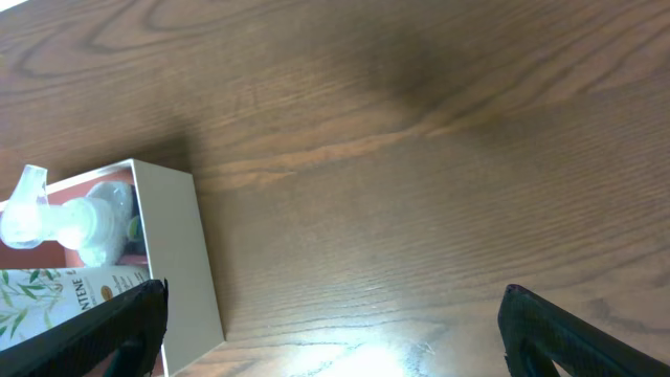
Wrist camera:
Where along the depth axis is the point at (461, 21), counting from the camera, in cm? About 34.5 cm.
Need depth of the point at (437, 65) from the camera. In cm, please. It's 34.5 cm away.
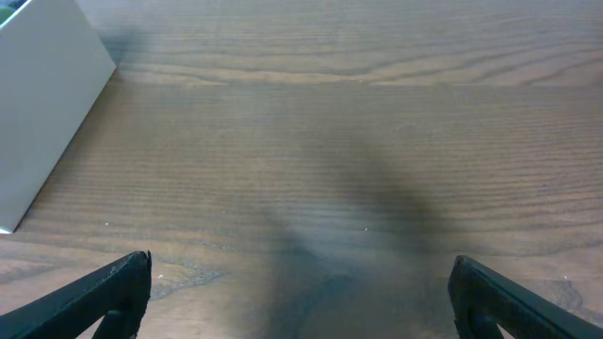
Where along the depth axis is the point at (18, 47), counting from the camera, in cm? About 20.5 cm.
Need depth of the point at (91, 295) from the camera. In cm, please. It's 6.8 cm away.
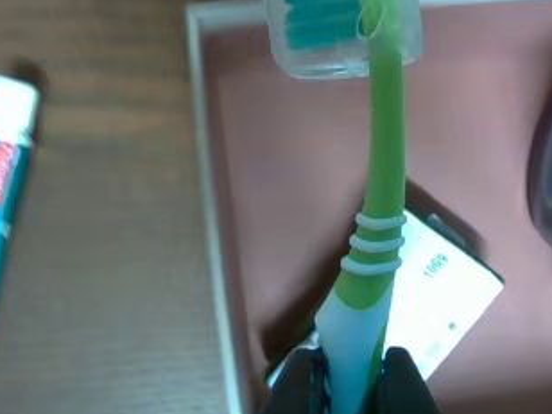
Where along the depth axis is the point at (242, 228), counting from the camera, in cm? About 24.8 cm.
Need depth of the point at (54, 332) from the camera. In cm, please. It's 24.7 cm away.
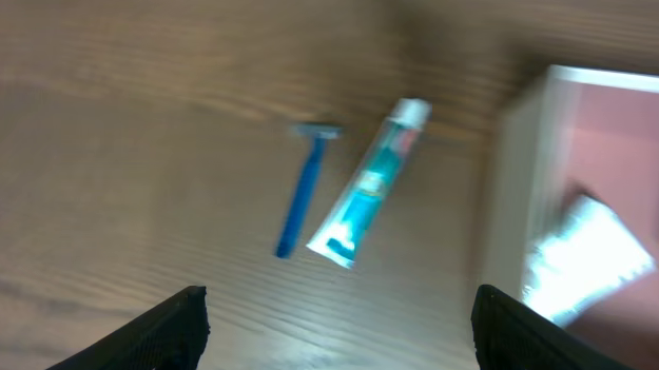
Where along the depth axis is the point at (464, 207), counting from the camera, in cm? About 27.7 cm.
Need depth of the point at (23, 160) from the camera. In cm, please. It's 32.8 cm away.
